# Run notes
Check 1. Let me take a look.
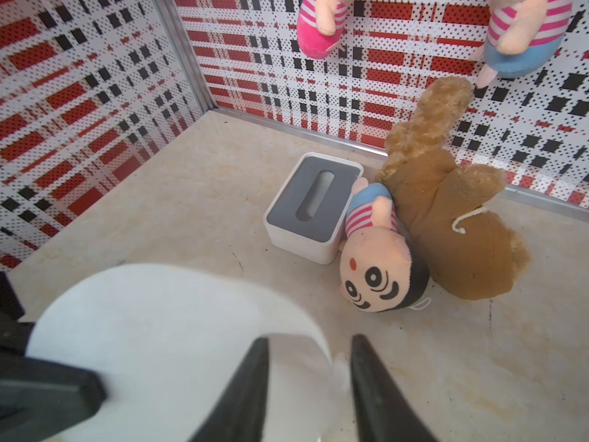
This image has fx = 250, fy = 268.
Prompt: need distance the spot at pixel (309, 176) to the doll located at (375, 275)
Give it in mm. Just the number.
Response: 227

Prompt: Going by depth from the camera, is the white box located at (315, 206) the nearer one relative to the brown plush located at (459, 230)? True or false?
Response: False.

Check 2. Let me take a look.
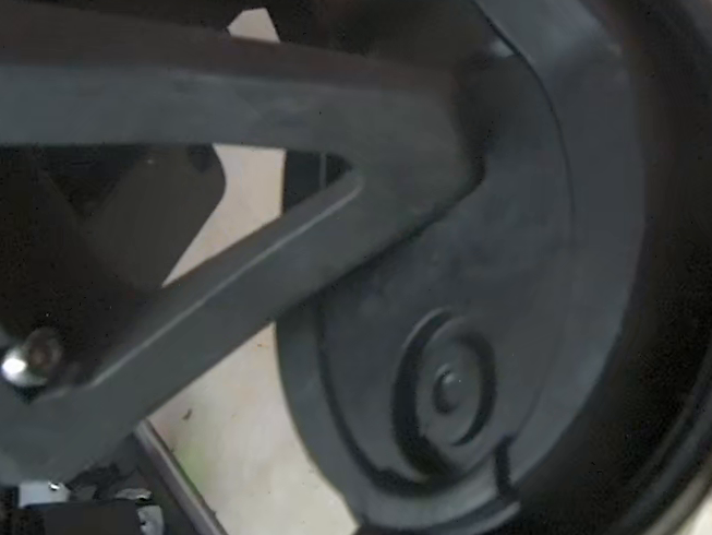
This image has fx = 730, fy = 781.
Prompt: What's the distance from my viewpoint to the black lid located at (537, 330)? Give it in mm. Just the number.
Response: 84

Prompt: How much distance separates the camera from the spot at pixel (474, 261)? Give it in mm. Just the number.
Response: 93

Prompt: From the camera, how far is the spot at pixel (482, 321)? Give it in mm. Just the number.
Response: 91

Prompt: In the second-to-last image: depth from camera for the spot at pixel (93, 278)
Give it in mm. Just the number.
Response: 90

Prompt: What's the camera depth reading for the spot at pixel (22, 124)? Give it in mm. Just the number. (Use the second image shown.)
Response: 98

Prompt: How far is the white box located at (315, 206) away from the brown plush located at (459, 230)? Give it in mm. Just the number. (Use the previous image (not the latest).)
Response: 211

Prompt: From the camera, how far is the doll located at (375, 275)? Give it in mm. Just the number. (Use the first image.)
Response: 295

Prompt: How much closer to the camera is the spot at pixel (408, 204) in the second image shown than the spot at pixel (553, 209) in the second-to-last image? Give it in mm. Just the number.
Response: 330

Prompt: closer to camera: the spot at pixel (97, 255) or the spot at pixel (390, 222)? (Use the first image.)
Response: spot at pixel (390, 222)

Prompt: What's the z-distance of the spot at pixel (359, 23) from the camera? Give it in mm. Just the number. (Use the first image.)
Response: 438

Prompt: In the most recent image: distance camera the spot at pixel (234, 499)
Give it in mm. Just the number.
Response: 464

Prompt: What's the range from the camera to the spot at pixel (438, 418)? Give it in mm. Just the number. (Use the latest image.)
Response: 94

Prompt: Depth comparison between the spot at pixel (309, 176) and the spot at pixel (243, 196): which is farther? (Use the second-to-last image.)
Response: spot at pixel (243, 196)

